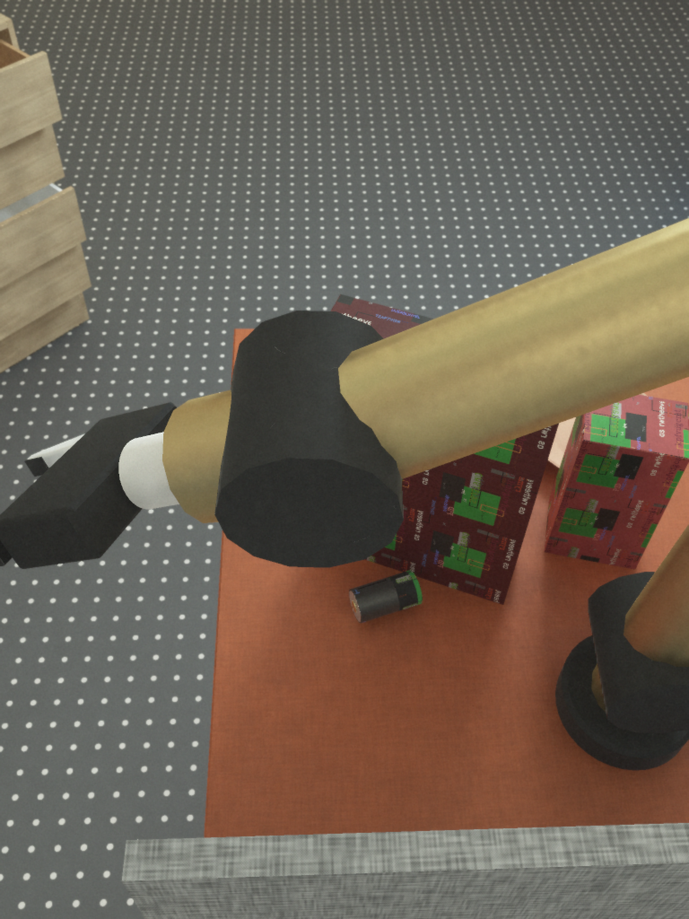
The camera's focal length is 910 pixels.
<question>Tell me the distance from the camera to the box at <617, 479>. Round it. Use a full sentence.</question>
<answer>The distance between the camera and the box at <617, 479> comes out to 0.80 metres.</answer>
<question>How far off is the battery at <385, 596> from whoever took this picture? Round it. Tell me briefly.</question>
<answer>The battery at <385, 596> is at a depth of 0.83 metres.</answer>
<question>From the camera's point of view, is the point at <315, 461> more than 0.75 metres away? Return a boolean.</question>
<answer>False</answer>
